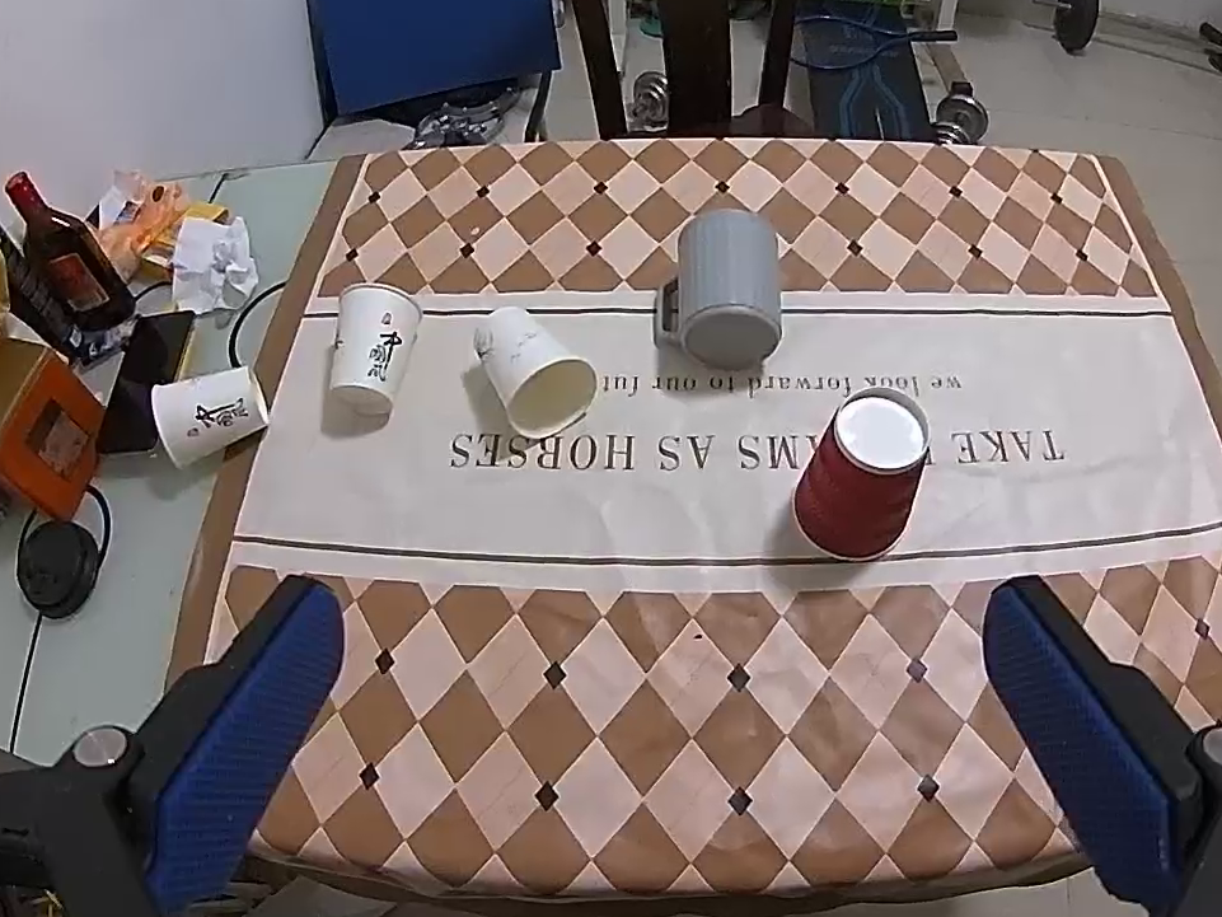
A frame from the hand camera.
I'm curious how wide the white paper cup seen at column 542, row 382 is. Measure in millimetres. 61 mm
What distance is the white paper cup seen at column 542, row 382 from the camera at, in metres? 0.569 m
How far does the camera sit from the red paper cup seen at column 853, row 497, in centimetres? 47.5 cm
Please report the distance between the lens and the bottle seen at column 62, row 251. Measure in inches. 23.4 in
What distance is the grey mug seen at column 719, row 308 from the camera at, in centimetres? 57.4 cm
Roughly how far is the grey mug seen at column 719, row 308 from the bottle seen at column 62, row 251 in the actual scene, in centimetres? 62.8 cm
